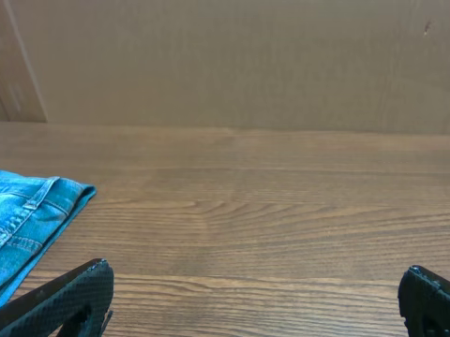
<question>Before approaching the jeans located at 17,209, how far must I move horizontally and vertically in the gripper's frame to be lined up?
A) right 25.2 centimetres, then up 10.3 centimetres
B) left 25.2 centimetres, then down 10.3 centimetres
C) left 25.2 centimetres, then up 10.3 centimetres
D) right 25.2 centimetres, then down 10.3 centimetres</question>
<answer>B) left 25.2 centimetres, then down 10.3 centimetres</answer>
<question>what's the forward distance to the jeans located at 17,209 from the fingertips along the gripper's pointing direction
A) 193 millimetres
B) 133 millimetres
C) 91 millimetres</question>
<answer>A) 193 millimetres</answer>
